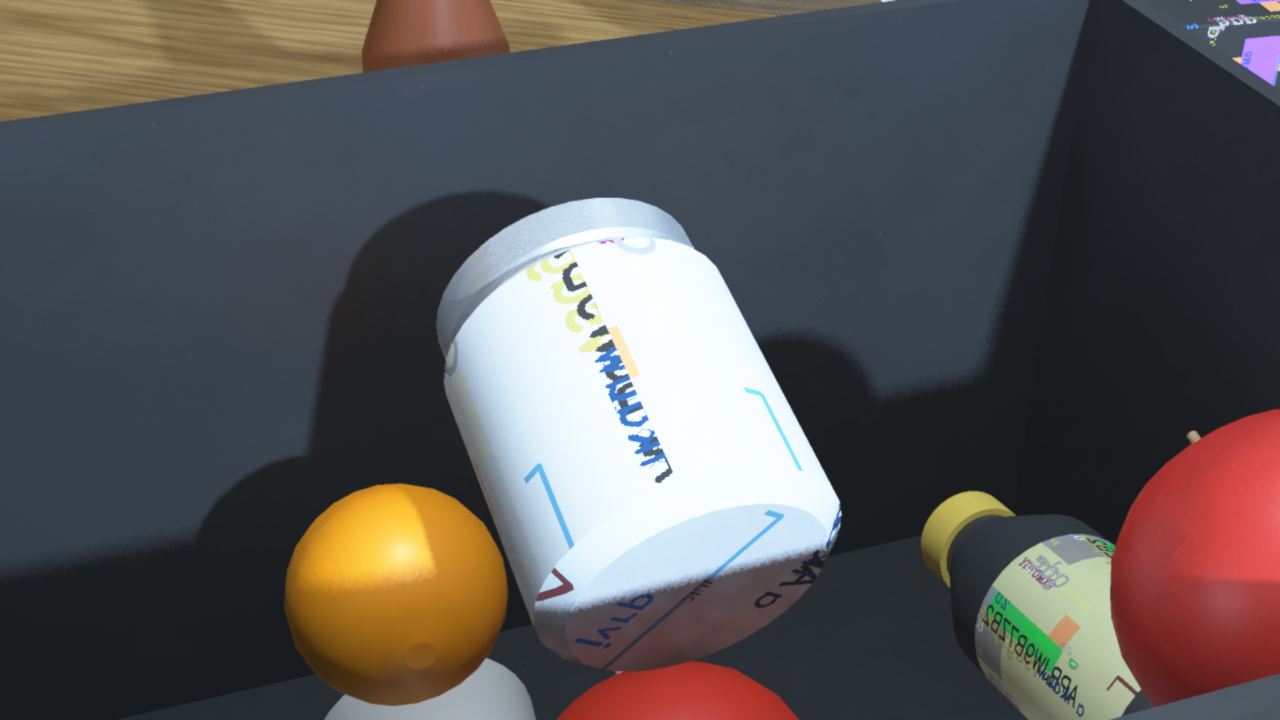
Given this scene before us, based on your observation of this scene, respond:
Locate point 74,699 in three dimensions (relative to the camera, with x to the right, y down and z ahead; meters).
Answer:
(-0.186, 0.112, 0.586)

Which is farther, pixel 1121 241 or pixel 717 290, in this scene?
pixel 1121 241

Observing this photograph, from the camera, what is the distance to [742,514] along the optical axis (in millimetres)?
411

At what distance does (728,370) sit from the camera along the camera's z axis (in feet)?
1.411

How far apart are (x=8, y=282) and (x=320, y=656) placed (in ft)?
0.453

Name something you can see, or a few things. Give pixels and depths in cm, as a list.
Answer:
- bottle (1033, 607): 48.0 cm

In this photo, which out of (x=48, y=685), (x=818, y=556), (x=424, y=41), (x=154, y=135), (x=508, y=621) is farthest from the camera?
(x=424, y=41)

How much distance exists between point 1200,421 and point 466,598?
0.240 m

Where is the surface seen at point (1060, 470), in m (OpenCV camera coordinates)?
(0.153, 0.040, 0.649)

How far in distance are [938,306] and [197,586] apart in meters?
0.268

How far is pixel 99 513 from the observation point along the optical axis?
1.810 feet

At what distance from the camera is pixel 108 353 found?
1.717 ft

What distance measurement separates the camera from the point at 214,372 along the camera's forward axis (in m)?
0.539

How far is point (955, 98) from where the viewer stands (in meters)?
0.577

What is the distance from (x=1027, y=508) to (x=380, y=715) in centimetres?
28.2

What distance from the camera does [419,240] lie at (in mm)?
538

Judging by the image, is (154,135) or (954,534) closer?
(154,135)

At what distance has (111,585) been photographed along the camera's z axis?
56.7cm
